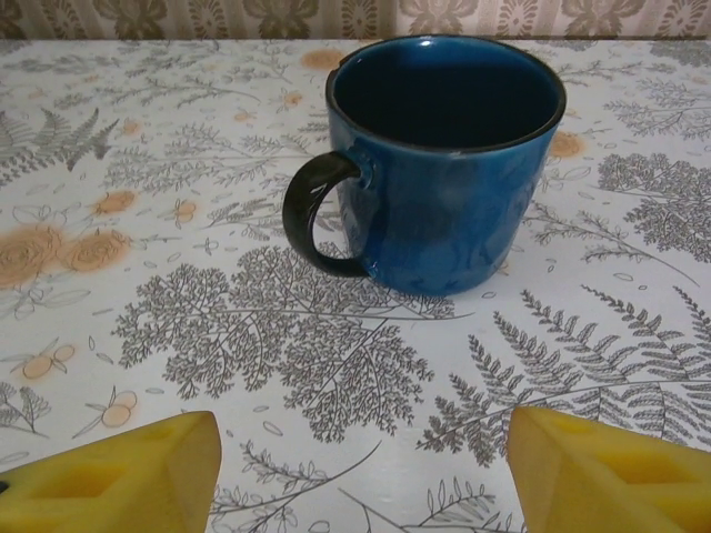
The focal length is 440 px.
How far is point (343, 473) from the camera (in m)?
0.155
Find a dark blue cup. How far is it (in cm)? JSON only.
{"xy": [444, 156], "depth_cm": 13.5}
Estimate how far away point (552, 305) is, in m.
0.200
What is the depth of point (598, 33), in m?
0.392
